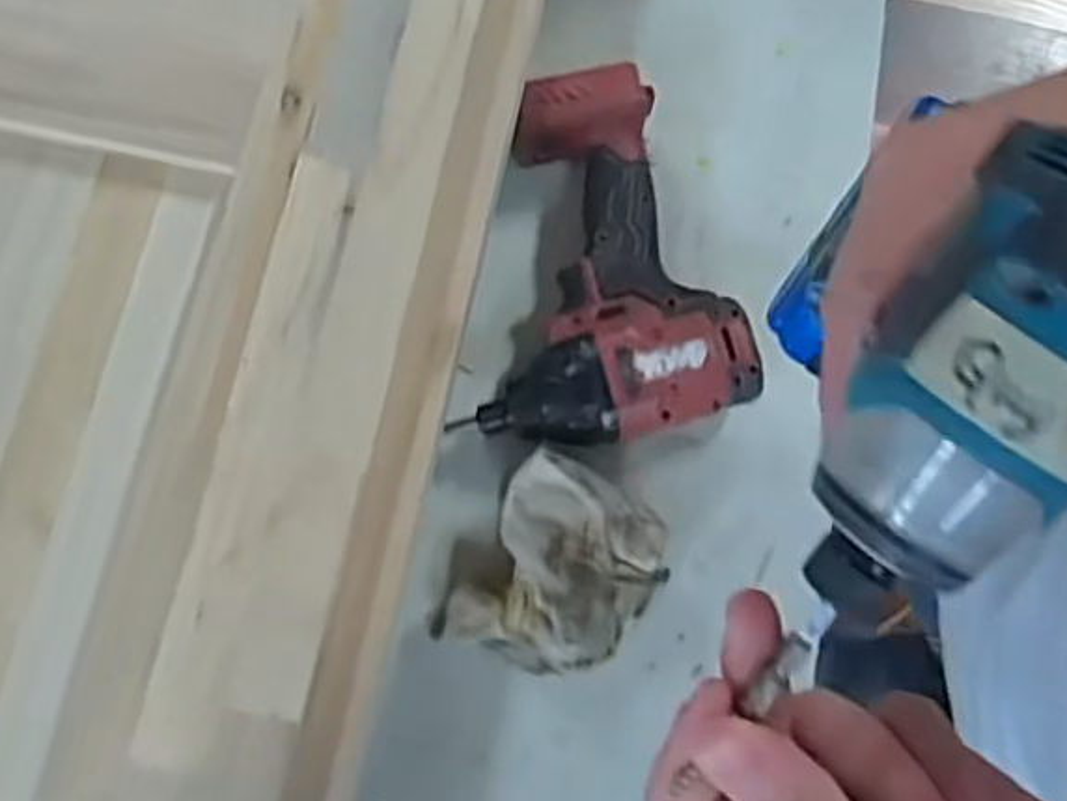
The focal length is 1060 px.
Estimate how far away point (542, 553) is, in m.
0.521
